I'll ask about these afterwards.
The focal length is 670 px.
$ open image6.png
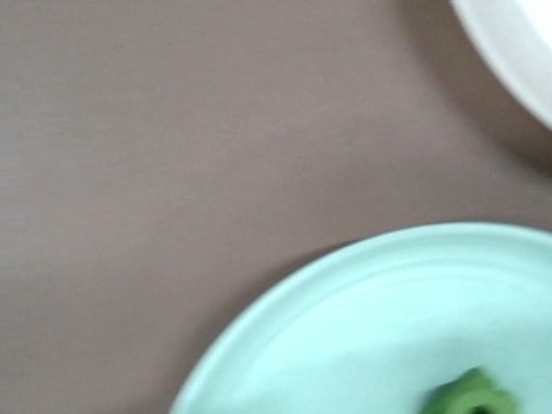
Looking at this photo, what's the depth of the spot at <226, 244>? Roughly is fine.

23 cm

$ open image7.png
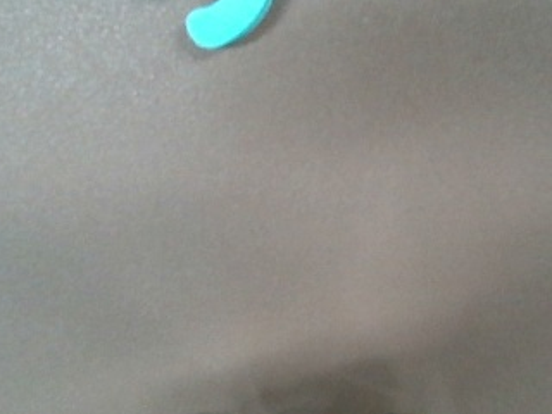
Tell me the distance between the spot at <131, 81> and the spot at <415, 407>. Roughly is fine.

10 cm

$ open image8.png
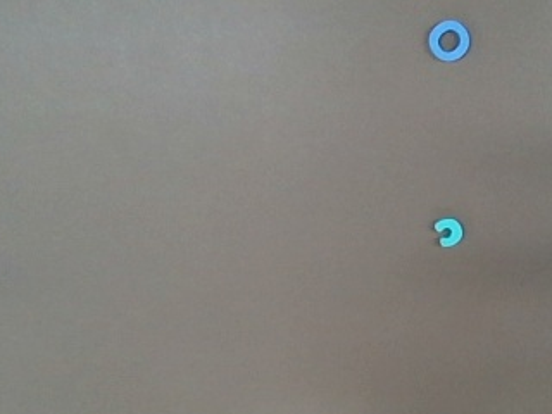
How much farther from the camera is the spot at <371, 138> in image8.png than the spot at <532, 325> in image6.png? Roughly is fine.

35 cm

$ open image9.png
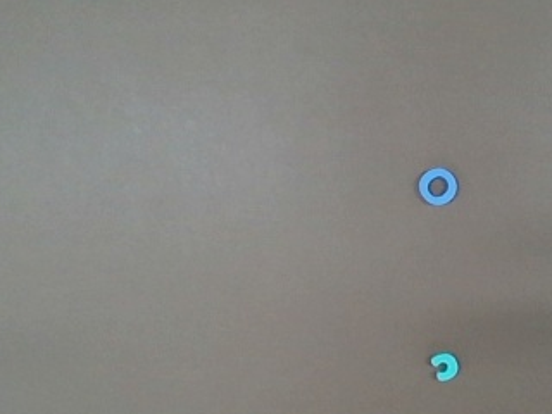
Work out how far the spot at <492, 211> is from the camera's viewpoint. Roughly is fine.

58 cm

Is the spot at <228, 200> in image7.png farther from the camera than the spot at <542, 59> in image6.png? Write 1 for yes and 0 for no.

0

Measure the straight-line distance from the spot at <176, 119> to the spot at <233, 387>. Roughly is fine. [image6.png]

9 cm

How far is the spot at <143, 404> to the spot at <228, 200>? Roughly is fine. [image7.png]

5 cm

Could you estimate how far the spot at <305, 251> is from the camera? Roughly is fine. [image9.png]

60 cm

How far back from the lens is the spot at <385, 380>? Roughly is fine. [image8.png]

61 cm

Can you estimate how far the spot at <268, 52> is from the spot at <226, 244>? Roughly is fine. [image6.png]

7 cm

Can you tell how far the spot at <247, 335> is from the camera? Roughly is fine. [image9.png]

61 cm

